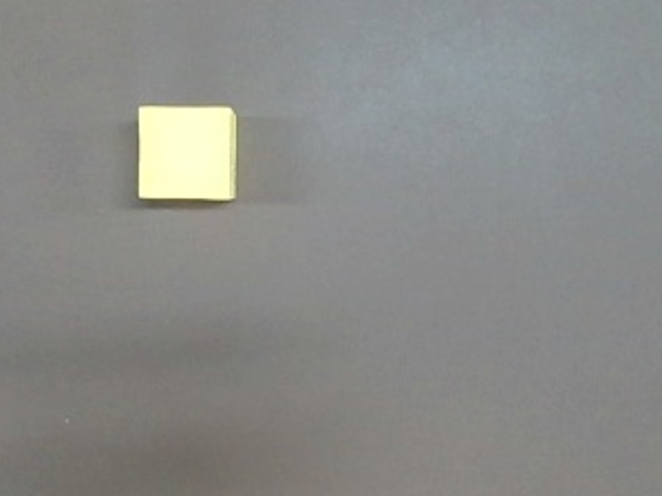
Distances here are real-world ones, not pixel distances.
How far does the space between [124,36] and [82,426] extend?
0.961ft

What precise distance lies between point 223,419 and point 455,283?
204mm

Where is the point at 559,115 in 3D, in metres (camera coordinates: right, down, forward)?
(0.162, -0.093, 0.636)

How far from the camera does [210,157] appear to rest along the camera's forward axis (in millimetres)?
572

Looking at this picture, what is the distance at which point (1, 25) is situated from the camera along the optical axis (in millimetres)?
619

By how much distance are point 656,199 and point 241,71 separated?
315mm

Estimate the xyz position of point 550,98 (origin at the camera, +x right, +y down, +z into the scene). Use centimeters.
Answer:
(15.6, -10.5, 63.5)

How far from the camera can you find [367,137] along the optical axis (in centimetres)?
63.3

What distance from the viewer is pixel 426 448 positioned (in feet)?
2.137

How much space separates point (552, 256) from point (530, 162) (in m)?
0.071

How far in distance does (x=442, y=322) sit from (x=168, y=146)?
0.239 metres

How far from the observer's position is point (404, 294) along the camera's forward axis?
0.642m

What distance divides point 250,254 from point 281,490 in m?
0.185

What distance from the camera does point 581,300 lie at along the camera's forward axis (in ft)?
2.121

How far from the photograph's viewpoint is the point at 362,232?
2.092ft

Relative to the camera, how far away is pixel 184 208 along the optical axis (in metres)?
0.632

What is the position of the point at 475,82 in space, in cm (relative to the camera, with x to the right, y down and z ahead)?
(10.2, -11.6, 63.3)

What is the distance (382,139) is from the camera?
2.079 ft
